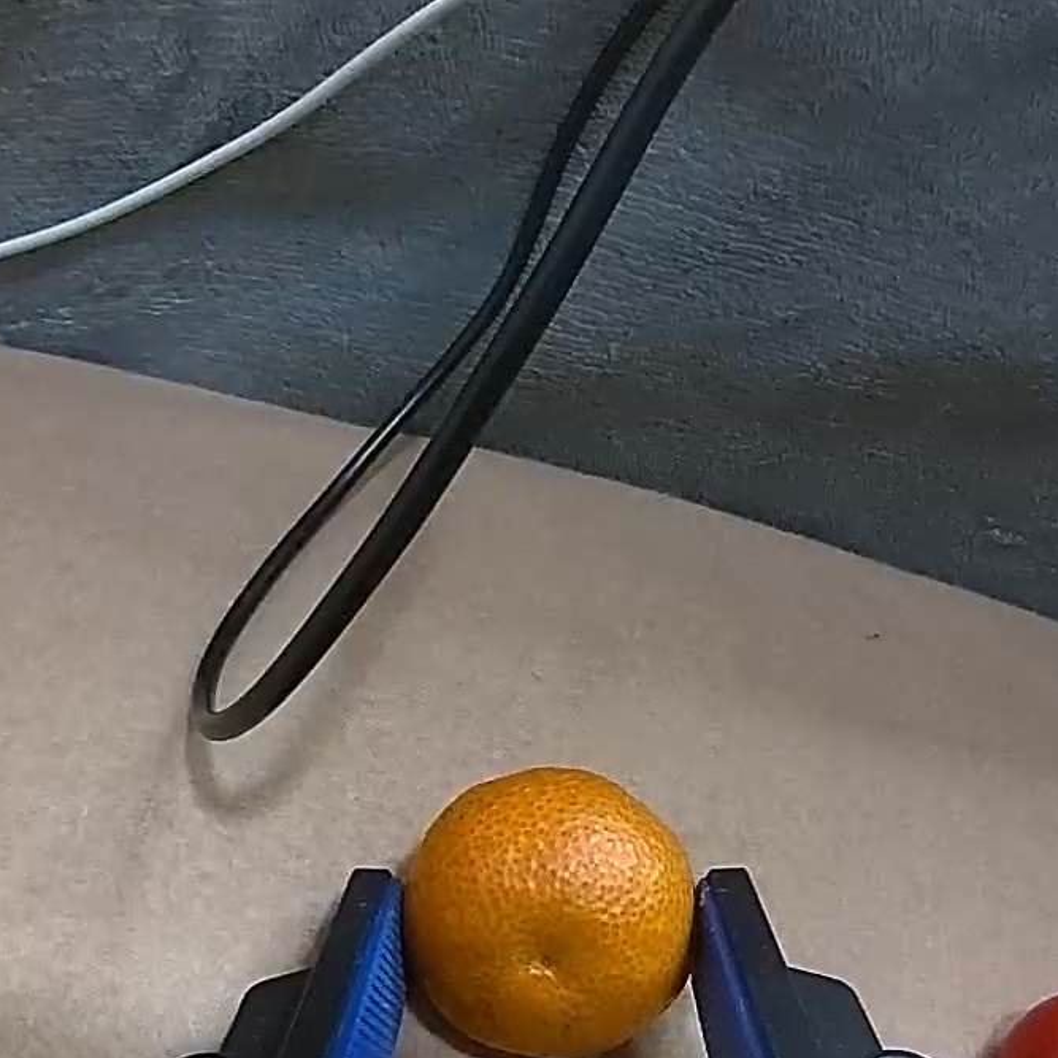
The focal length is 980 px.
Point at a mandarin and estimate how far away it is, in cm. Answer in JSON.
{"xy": [548, 911], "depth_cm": 10.6}
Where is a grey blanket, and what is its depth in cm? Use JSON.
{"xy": [570, 65], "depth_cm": 13.1}
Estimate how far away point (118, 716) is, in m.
0.13
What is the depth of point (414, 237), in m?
0.15
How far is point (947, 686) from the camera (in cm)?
19.2
